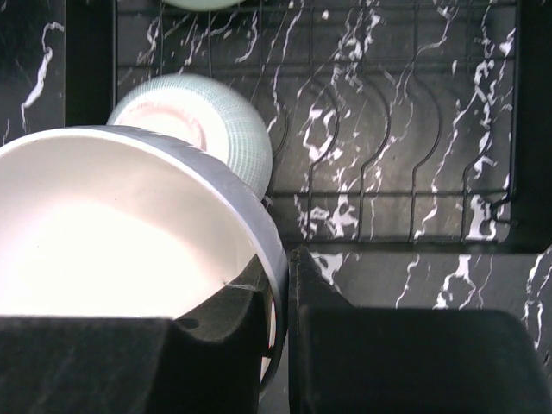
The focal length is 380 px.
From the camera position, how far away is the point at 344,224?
279 mm

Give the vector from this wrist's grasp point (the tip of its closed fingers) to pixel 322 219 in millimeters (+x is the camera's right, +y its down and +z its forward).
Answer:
(33, -10, 132)

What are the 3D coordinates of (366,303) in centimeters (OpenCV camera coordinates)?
(6.9, 7.3, 27.9)

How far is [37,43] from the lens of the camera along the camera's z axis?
30.3cm

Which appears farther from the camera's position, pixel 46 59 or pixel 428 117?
pixel 46 59

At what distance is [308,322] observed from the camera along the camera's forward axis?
1.39 inches

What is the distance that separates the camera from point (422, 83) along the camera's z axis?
27.0cm

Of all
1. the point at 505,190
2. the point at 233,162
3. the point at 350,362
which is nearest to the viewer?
the point at 350,362

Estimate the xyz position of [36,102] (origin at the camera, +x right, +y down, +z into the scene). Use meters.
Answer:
(-0.187, -0.082, 0.304)

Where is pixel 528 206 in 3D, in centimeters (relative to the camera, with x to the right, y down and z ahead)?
(16.0, 0.0, 22.5)

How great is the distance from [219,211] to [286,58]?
17.5 centimetres

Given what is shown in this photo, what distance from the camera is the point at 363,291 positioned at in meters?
0.279

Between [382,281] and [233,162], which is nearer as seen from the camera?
[233,162]

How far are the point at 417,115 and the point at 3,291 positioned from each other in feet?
0.858

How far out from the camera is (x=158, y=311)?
0.541ft

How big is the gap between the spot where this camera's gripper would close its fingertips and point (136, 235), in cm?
6.4

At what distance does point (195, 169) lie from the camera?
10.6 cm

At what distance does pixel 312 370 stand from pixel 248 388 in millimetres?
37

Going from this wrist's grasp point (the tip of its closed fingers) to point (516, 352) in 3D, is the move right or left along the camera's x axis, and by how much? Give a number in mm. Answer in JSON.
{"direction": "right", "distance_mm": 18}

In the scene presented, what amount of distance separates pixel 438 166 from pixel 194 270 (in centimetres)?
19.6

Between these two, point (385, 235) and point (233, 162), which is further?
point (385, 235)

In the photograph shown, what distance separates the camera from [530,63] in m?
0.225

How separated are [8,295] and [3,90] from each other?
23.1 cm

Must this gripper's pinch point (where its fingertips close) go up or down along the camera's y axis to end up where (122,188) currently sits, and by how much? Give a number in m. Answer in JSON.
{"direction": "up", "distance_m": 0.026}

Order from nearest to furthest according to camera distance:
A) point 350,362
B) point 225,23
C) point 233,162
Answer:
point 350,362 < point 233,162 < point 225,23

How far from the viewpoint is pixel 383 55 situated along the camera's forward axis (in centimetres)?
27.3

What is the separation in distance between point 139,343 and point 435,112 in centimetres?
28.2
